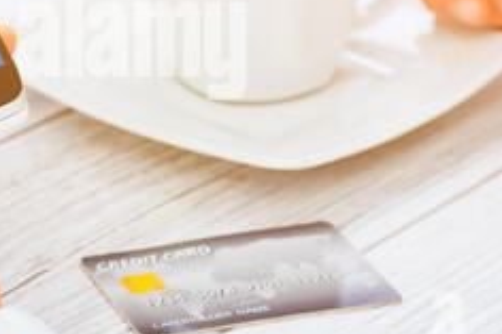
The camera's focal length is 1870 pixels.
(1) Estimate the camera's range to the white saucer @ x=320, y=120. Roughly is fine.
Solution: It's 24 in away.
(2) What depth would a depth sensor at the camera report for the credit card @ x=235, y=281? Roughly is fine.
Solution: It's about 21 in away.
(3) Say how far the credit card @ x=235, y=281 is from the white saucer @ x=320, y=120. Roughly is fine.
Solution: ~3 in
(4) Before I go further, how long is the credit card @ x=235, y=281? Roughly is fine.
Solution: Best guess, 3 in.
